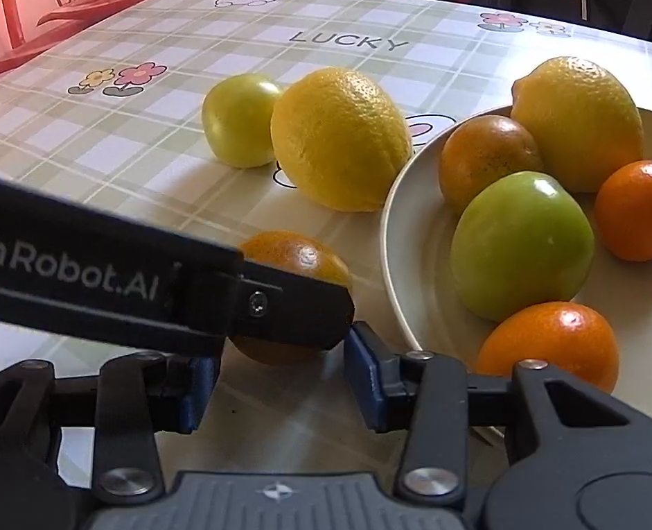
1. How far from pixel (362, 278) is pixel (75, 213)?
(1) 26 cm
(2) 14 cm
(2) 14 cm
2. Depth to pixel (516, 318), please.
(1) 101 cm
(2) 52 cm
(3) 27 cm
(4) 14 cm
(4) 14 cm
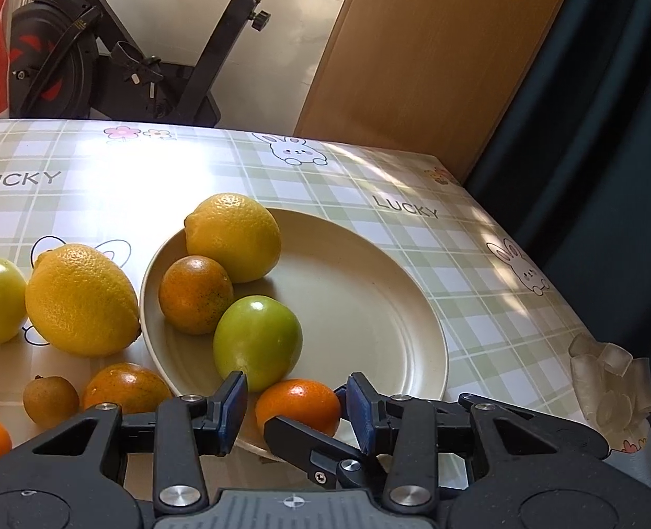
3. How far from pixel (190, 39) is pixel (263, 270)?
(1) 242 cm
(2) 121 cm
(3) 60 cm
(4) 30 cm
(2) 121 cm
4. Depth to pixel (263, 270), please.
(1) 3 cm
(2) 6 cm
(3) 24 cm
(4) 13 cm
(3) 24 cm
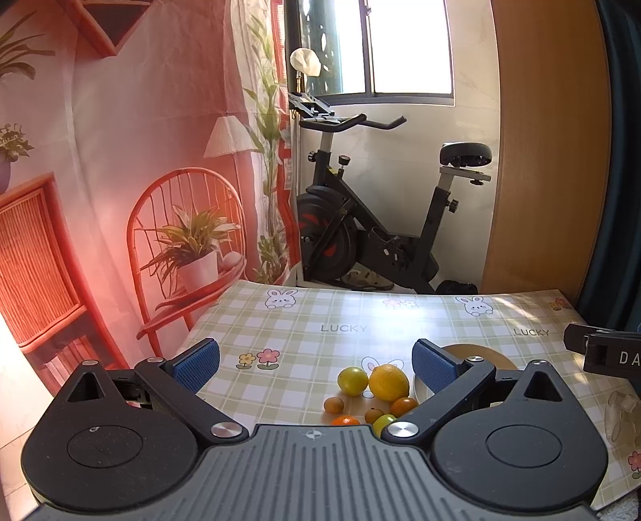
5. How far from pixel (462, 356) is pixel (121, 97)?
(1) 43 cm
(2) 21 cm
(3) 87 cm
(3) 87 cm
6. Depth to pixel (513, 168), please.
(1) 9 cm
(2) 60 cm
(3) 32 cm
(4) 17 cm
(2) 60 cm
